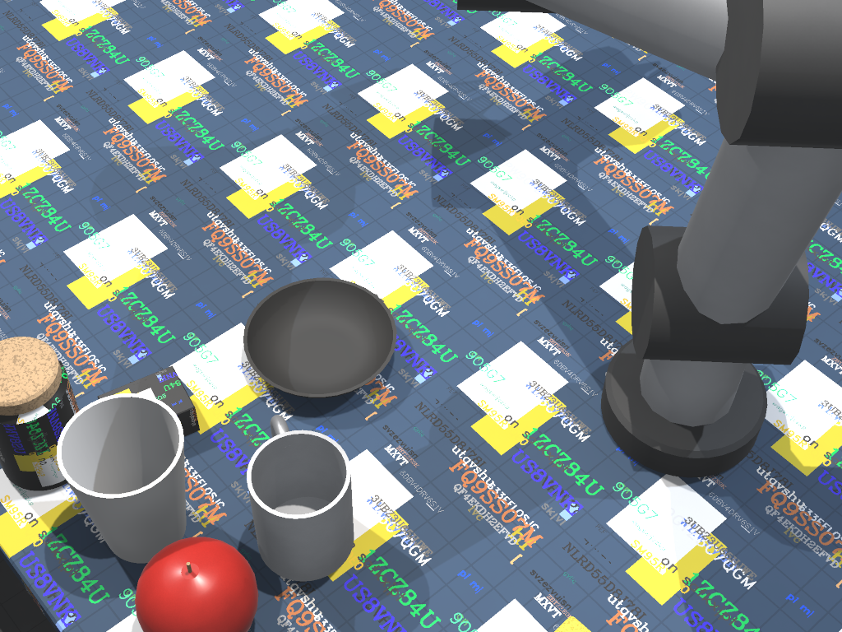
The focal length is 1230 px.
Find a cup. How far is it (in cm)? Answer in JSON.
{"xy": [126, 462], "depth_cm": 89.8}
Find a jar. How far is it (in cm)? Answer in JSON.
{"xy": [33, 412], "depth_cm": 86.0}
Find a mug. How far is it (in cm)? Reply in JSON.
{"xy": [301, 488], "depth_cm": 91.9}
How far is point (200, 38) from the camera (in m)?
1.285
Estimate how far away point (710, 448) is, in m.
0.926
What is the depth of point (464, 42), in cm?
128.8
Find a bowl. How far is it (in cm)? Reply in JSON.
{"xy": [320, 337], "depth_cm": 102.7}
